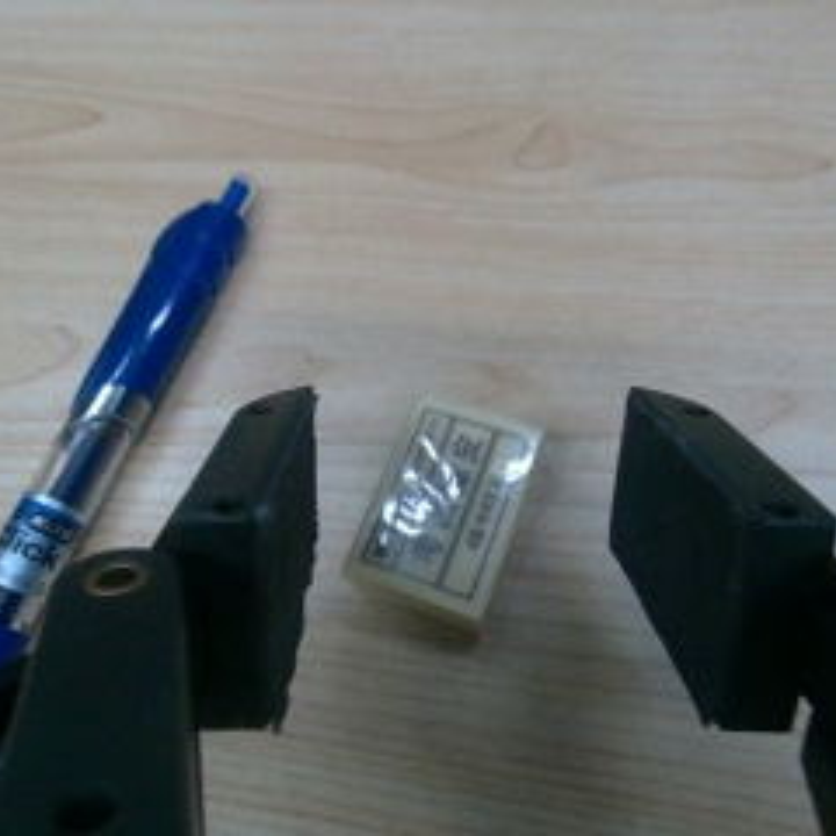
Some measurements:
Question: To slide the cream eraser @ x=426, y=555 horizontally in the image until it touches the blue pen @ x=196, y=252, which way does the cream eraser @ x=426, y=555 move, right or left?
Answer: left

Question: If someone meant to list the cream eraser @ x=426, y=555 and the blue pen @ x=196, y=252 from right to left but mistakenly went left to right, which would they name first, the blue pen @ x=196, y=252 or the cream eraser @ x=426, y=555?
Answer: the blue pen

